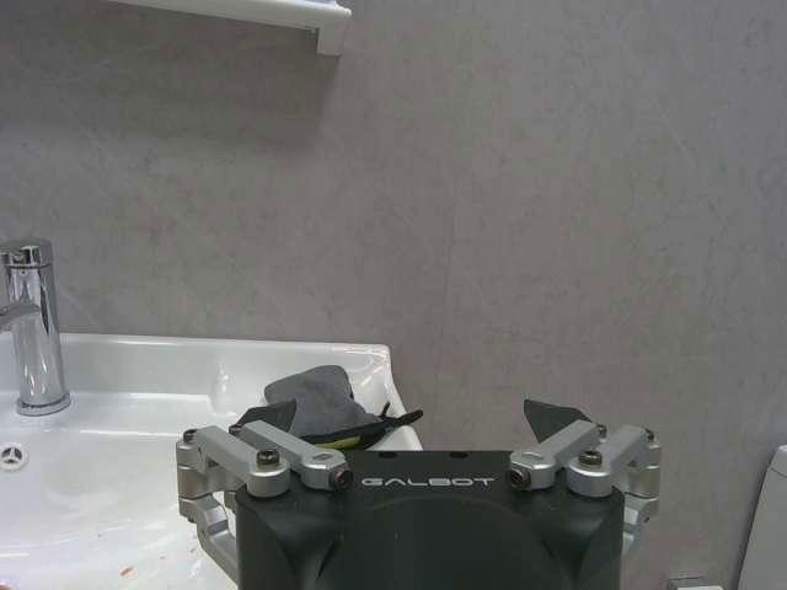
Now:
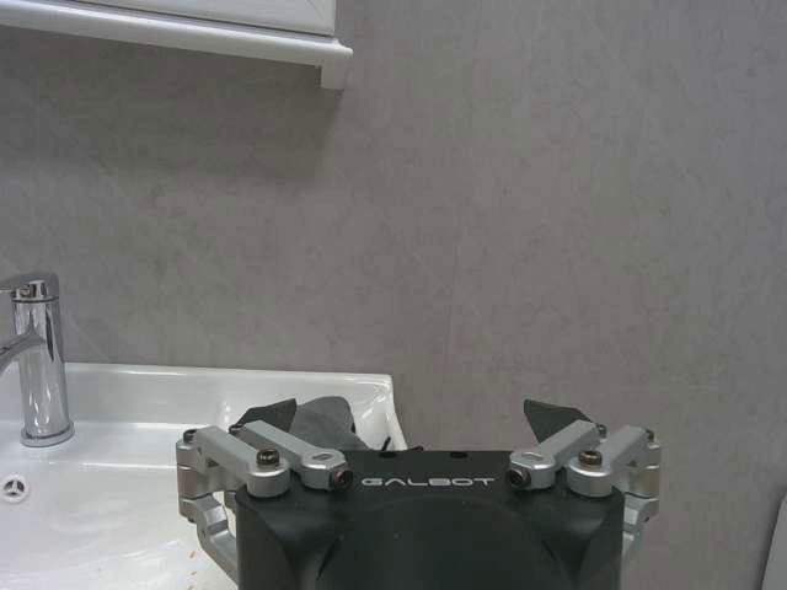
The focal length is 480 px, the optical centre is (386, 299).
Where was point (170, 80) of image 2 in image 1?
[163, 43]
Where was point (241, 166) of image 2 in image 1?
[237, 133]
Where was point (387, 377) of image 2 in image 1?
[385, 348]
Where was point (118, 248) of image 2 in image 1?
[112, 217]
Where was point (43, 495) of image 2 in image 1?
[41, 465]
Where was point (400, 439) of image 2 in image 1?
[399, 407]
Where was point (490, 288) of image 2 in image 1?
[486, 259]
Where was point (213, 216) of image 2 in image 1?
[208, 185]
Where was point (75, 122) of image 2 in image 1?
[65, 85]
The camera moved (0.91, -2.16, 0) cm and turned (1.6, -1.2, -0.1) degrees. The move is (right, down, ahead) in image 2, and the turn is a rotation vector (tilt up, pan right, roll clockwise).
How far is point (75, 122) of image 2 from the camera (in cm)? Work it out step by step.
In image 1: (65, 85)
Lens distortion: small
Corrected for the turn = (65, 85) rotated by (-1.6, 1.2, 0.1) degrees = (83, 103)
Parallax in y = 103 - 122 = -19 px
Pixels from centre = 103 - 299 = -196 px
Depth = (focal length × move down - pixels from centre × move ahead) / parallax = (480 × (-2.16) - (-196) × 0) / (-19) = (-1036.8 - 0) / (-19) = -1036.8 / (-19) = 54.6 cm
